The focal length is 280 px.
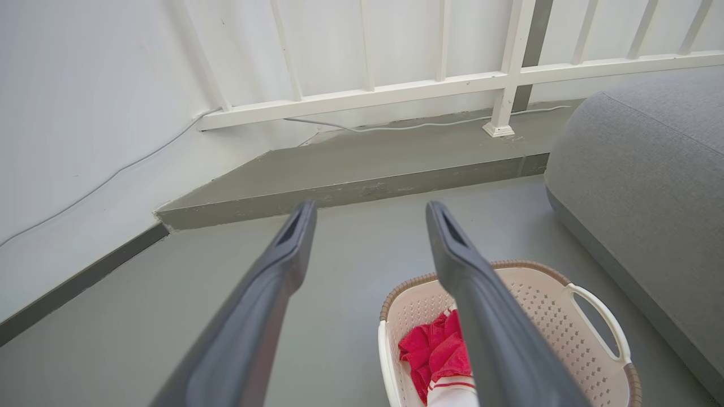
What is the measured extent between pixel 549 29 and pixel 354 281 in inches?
37.77

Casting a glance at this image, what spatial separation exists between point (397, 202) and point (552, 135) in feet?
1.675

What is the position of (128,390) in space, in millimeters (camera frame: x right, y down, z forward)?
(-401, 342, 446)

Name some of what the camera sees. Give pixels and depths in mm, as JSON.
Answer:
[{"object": "white railing", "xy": [395, 93], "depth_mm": 718}, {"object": "white wall", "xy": [85, 113], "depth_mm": 526}]

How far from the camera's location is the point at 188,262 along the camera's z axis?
0.660m

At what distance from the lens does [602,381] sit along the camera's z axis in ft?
1.054

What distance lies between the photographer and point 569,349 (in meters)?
0.378

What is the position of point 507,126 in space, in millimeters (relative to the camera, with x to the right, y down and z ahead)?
(445, -204, 826)

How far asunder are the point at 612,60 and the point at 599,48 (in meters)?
0.054

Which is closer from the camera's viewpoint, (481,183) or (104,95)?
(104,95)

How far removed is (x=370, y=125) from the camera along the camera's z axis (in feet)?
3.164

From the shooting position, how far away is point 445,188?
0.765 meters

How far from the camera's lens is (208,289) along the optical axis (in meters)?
0.596

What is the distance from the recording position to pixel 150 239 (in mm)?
710

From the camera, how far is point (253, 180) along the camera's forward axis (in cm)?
77.7

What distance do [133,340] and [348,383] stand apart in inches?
17.18

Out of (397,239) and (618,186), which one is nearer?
(618,186)
